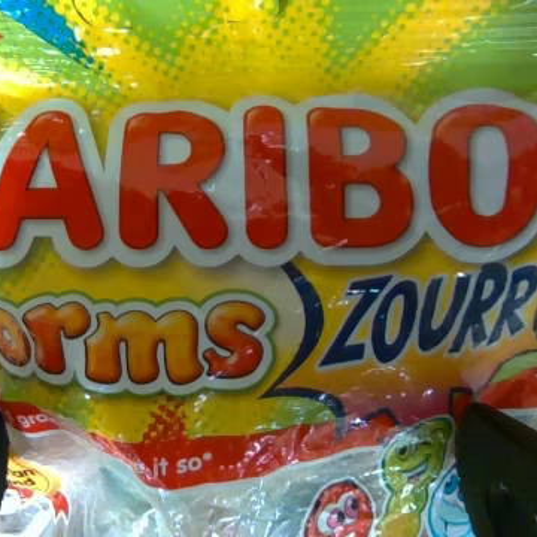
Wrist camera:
The photo places the Haribo bag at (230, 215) at a depth of 0.069 meters.
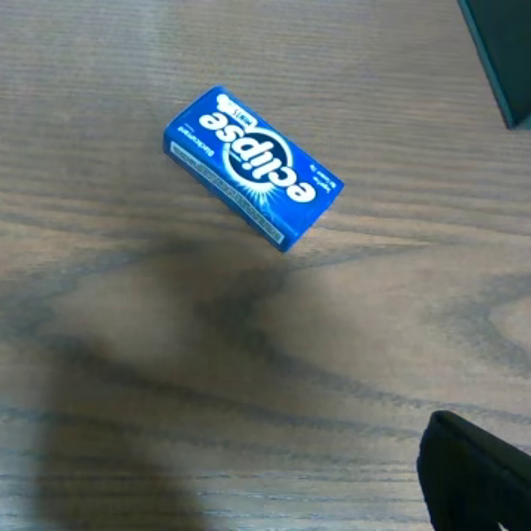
The photo places the blue Eclipse gum box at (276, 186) at a depth of 0.206 meters.
